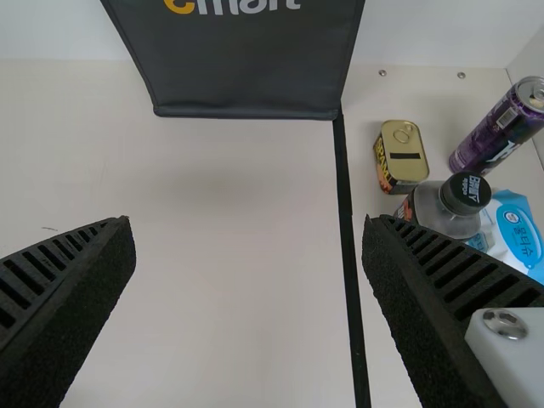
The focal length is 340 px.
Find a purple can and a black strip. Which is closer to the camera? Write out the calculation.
Purple can: pixel (514, 121), depth ≈ 39.1 cm
Black strip: pixel (341, 152), depth ≈ 52.5 cm
Comparison: 39.1 < 52.5
Closer: purple can
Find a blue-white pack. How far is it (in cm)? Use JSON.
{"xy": [508, 237], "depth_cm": 41.1}
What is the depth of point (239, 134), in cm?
53.5
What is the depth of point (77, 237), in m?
0.094
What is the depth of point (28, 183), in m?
0.489
